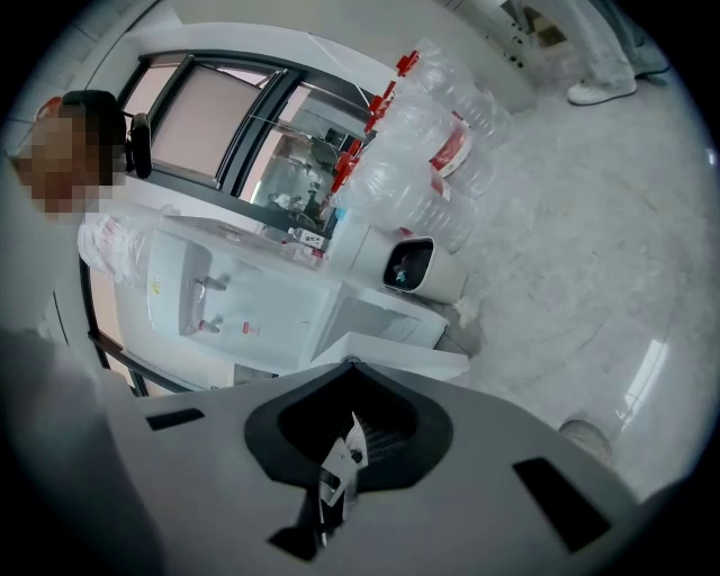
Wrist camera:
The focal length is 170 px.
(1) If I drew a straight line from the spot at (x=297, y=262) to the spot at (x=279, y=133), how long would it be? (in centimetres) Leave out the unit.
Solution: 111.9
(2) If I drew a straight line from the spot at (x=219, y=282) to the spot at (x=405, y=303), how long would it be? (in centimetres) Leave out the unit.
Solution: 47.0
(3) If I drew a straight line from the spot at (x=291, y=170) to the spot at (x=318, y=326), how long would it be? (in centimetres) Leave out the unit.
Solution: 112.2
(4) How much further away from here is the spot at (x=358, y=179) than the spot at (x=297, y=262)? (in centimetres) Leave out the unit.
Solution: 8.3
(5) Tell me if the spot at (x=318, y=326) is nearer to the camera than 81 cm.
Solution: yep
